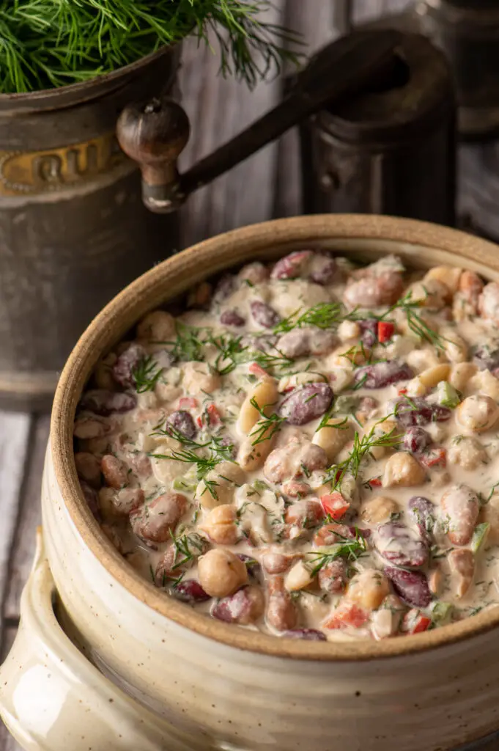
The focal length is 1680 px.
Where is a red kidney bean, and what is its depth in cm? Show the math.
Position in the image: (306, 342)
Edge pixels: (277, 345), (337, 339)
Apparent size = sqrt((337 - 277)**2 + (345 - 339)**2) = 60 px
Physical size ~ 1.8 cm
Depth = focal length * physical size / apparent size = 1680 * 1.8 / 60 = 50.4 cm
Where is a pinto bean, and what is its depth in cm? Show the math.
Position in the image: (460, 513)
Edge pixels: (459, 485), (461, 544)
Apparent size = sqrt((461 - 459)**2 + (544 - 485)**2) = 59 px
Physical size ~ 1.6 cm
Depth = focal length * physical size / apparent size = 1680 * 1.6 / 59 = 45.6 cm
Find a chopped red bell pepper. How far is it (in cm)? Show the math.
Position in the image: (346, 617)
Edge pixels: (322, 623), (366, 612)
Apparent size = sqrt((366 - 322)**2 + (623 - 612)**2) = 45 px
Physical size ~ 1.2 cm
Depth = focal length * physical size / apparent size = 1680 * 1.2 / 45 = 44.8 cm
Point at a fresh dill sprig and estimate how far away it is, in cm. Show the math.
Position in the image: (362, 452)
Edge pixels: (324, 482), (394, 413)
Apparent size = sqrt((394 - 324)**2 + (482 - 413)**2) = 98 px
Physical size ~ 2.7 cm
Depth = focal length * physical size / apparent size = 1680 * 2.7 / 98 = 46.3 cm
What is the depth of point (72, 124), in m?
0.52
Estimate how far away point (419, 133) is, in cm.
58.2
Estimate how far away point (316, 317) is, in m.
0.50
